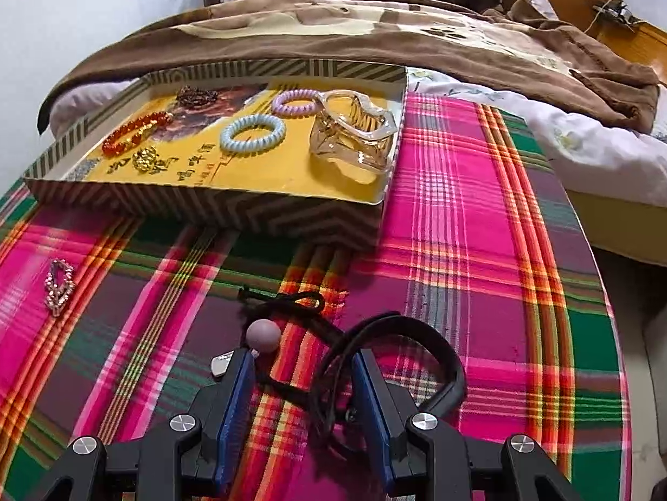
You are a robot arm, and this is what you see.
(1) To end up at the pink bead at pixel (262, 336), should the plaid cloth at pixel (485, 252) be nudged left or right? Answer in JSON.
Solution: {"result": "left"}
(2) Does the pink bead at pixel (262, 336) measure under 30 millimeters across? Answer in JSON.
Solution: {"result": true}
(3) Compared to the plaid cloth at pixel (485, 252), which way vertically is the pink bead at pixel (262, 336) in the image, down or up? Answer in JSON.
Solution: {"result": "down"}
